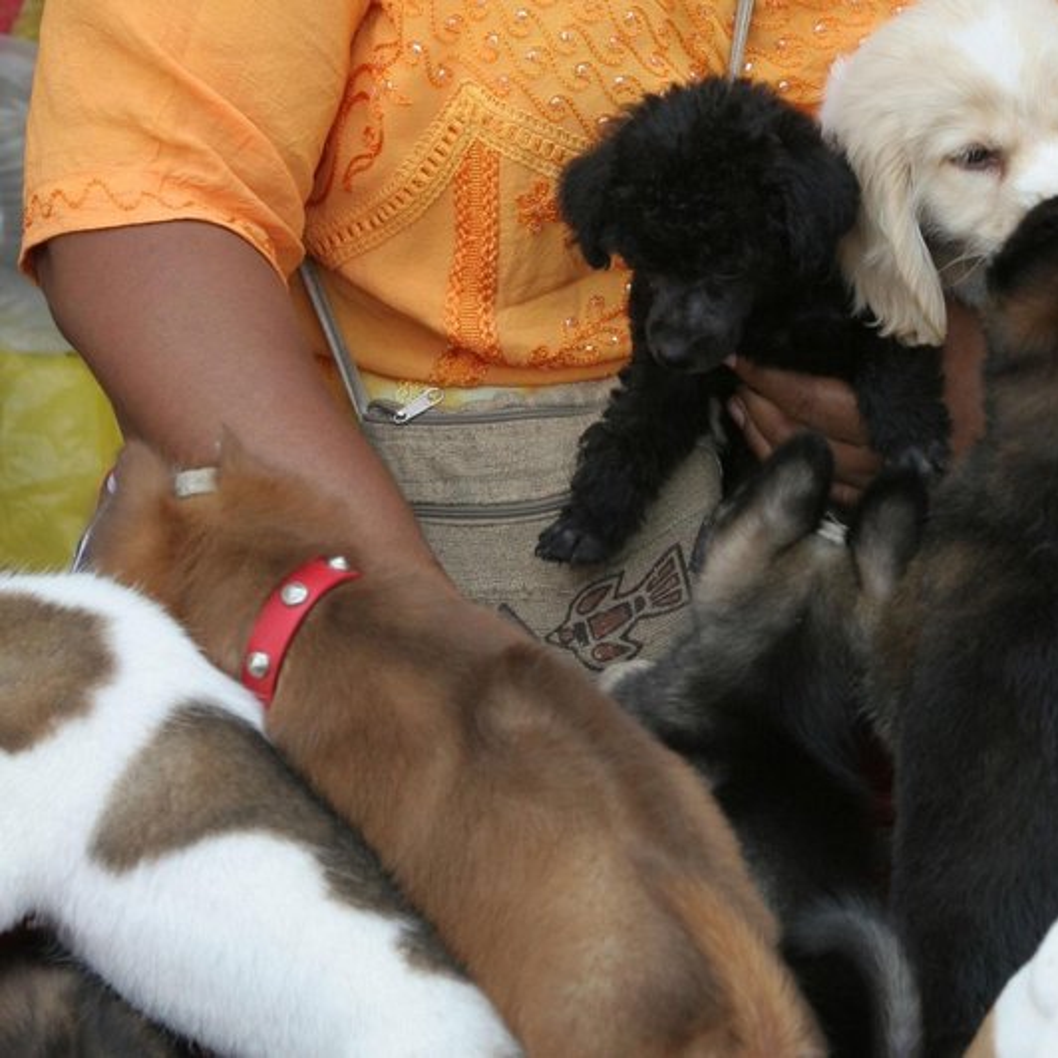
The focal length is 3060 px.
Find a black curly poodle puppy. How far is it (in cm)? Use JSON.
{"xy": [724, 293], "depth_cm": 161.8}
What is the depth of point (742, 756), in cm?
150.0
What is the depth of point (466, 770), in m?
1.219
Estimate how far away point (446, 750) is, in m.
1.223
